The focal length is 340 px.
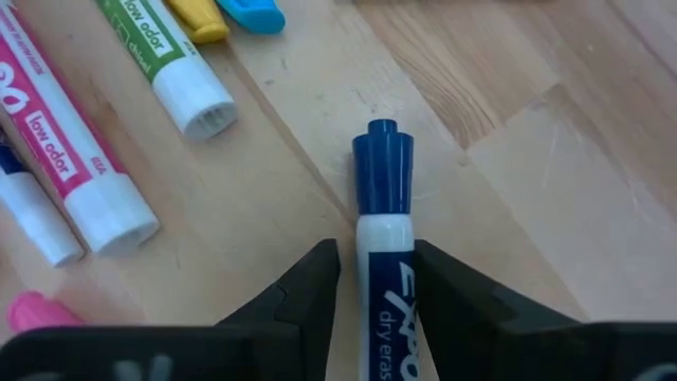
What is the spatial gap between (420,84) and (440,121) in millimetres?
13

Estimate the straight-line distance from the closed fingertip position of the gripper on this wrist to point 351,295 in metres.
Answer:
0.017

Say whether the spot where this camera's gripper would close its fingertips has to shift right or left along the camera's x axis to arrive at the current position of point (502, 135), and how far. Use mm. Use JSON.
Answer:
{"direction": "right", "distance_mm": 40}

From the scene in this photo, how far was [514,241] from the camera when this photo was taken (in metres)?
0.103

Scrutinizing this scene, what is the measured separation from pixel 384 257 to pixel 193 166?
60 millimetres

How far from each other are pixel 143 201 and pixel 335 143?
56 mm

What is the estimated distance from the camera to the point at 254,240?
9.8cm

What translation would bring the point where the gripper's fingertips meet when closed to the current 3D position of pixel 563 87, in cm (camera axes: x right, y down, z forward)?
(6.1, -5.2, 0.0)

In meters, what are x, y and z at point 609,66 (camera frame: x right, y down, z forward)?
(0.088, -0.041, 0.111)

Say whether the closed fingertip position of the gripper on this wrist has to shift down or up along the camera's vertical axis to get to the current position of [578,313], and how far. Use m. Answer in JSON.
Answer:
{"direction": "down", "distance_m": 0.018}

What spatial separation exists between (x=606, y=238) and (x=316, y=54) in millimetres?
106

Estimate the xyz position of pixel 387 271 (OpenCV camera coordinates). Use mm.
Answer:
(12, 21, 90)

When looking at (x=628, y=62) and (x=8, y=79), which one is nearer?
(x=8, y=79)

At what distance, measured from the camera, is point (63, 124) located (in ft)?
0.291

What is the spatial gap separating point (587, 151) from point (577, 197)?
0.050 feet

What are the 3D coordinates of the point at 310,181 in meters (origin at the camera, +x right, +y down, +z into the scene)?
(-0.009, -0.003, 0.101)

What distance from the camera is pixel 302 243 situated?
99 mm

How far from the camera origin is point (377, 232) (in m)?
0.091

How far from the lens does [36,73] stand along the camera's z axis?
0.091m

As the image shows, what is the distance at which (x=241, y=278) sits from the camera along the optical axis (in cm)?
9.7

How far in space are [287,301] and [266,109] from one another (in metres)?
0.059

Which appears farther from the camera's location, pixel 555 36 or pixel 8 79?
pixel 555 36

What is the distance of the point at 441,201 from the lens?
10.3 cm

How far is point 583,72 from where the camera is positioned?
110 millimetres
